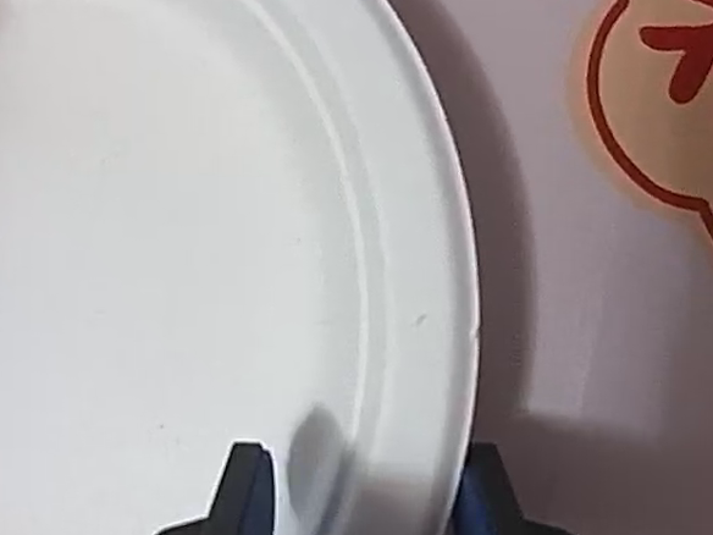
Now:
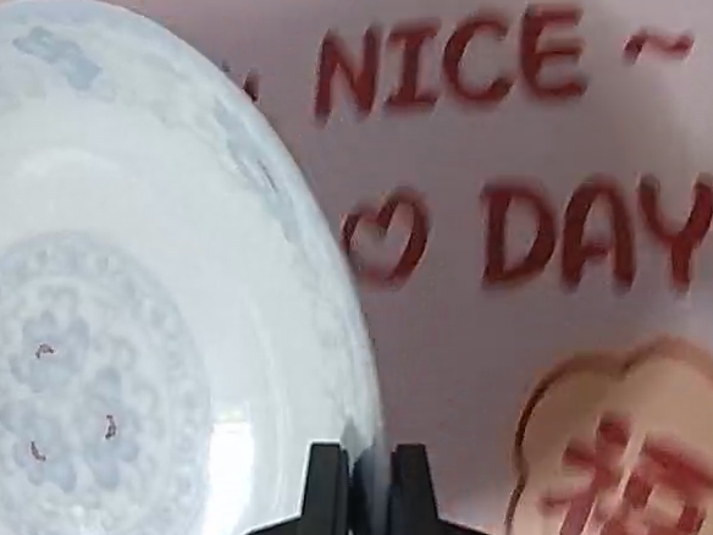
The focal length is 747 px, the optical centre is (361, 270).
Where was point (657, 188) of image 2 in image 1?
out of view
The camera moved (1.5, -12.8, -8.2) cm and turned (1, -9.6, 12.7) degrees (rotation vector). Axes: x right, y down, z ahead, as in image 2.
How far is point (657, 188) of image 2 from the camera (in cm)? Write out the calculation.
In image 1: out of view, so can't triangulate
Estimated depth ~ 20.5 cm
